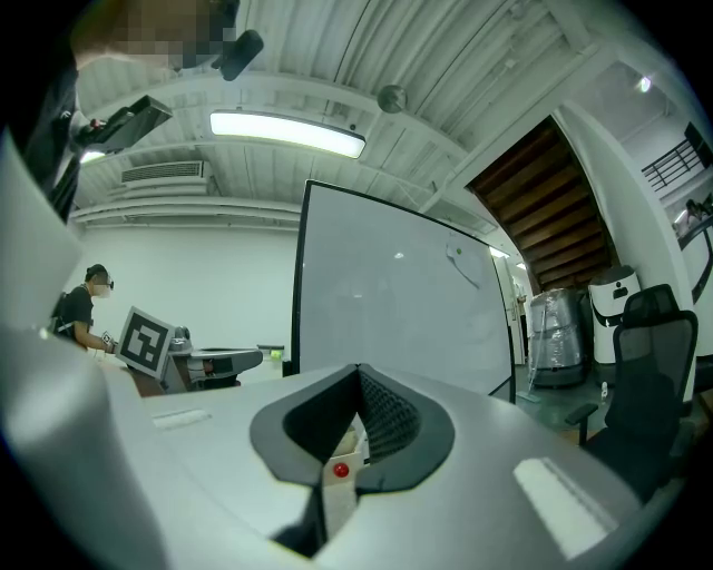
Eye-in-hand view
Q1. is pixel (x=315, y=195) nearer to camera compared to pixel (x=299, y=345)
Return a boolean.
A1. False

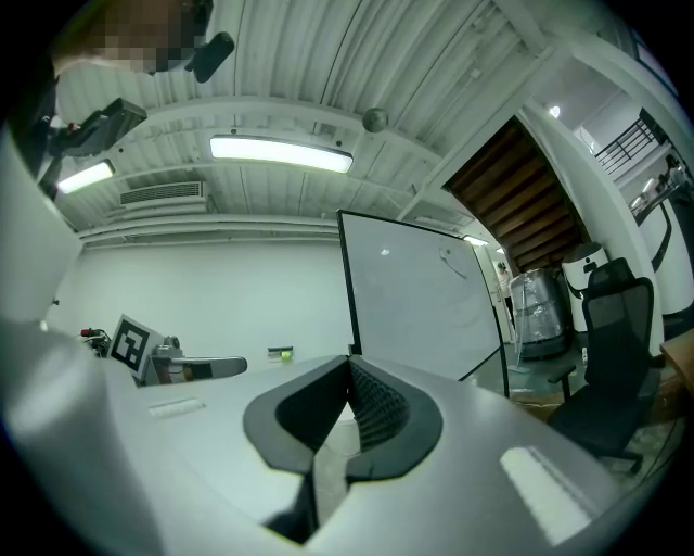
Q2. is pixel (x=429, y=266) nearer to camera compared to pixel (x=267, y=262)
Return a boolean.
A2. True

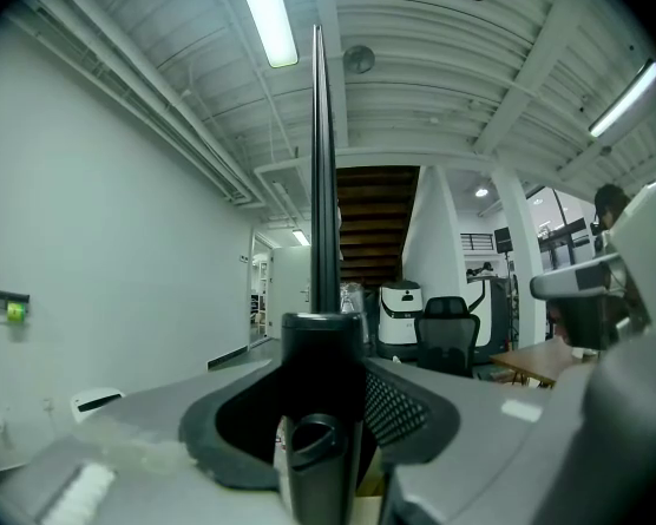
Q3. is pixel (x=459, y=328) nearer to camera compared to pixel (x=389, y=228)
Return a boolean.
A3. True

